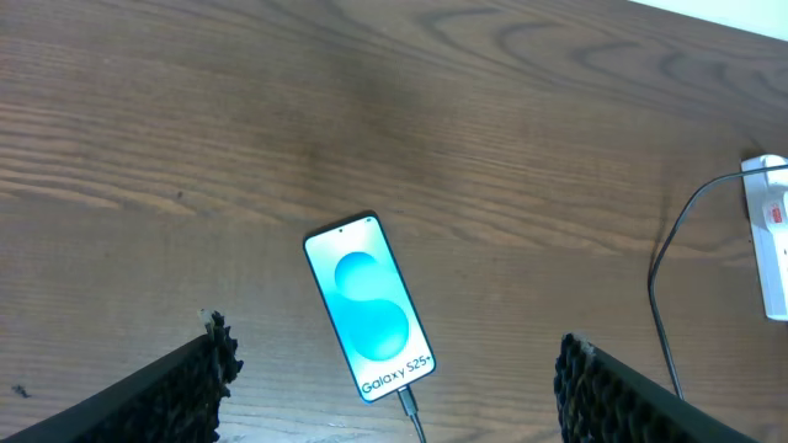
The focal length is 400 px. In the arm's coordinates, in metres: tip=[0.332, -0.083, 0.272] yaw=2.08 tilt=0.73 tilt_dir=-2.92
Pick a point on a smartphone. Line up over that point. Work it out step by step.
Smartphone: pixel (378, 330)
Where the gripper would land: (316, 330)
Gap right in the picture ≈ 0.055 m
Gap up in the picture ≈ 0.002 m
Picture right, in the arm's axes = (cos(yaw), sin(yaw)) = (cos(2.08), sin(2.08)) = (-0.487, 0.873)
Picture up, in the arm's axes = (-sin(yaw), cos(yaw)) = (-0.873, -0.487)
Move = gap right * picture right + gap up * picture up = 0.055 * (-0.487, 0.873) + 0.002 * (-0.873, -0.487) = (-0.029, 0.047) m
Target = tip + move = (0.332, -0.083) + (-0.029, 0.047) = (0.303, -0.036) m
Distance to move = sqrt((-0.029)^2 + 0.047^2) = 0.055 m
Lined up before the move (within 0.02 m)? 0.055 >= 0.02, so no
